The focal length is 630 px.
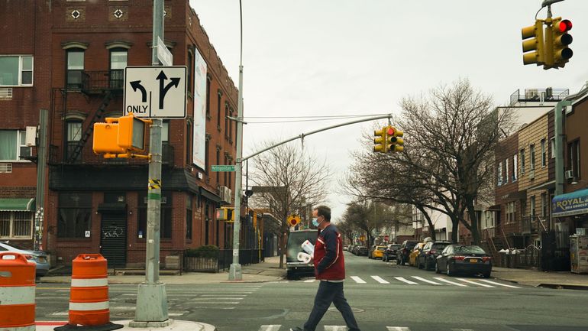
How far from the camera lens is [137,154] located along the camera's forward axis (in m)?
9.64

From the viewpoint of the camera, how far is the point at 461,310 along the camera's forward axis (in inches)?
513

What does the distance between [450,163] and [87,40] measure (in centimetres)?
2173

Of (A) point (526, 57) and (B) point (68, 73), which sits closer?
(A) point (526, 57)

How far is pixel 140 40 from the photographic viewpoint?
30375 millimetres

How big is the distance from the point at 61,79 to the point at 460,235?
154ft

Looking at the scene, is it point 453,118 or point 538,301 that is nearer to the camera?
point 538,301

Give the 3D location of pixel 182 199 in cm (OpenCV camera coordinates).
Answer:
(-528, 159, 2975)

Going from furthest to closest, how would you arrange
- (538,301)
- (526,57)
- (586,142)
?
1. (586,142)
2. (538,301)
3. (526,57)

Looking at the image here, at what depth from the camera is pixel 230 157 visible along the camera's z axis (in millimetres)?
45719

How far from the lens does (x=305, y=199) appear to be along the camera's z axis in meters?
48.2

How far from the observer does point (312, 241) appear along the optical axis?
27.2m

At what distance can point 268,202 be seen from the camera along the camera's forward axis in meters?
51.4

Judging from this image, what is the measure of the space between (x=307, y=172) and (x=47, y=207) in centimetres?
2062

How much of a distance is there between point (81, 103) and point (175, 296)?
1713 centimetres

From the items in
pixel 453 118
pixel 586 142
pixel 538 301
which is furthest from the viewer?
pixel 453 118

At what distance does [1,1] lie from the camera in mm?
30984

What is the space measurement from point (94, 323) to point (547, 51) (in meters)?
9.65

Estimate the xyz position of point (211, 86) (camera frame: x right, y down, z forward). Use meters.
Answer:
(-4.99, -4.78, 38.28)

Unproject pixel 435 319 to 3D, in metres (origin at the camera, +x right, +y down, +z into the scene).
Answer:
(2.60, 2.84, 11.58)

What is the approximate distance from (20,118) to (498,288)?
75.4 ft

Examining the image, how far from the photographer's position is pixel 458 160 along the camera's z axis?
1453 inches

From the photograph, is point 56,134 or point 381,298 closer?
point 381,298
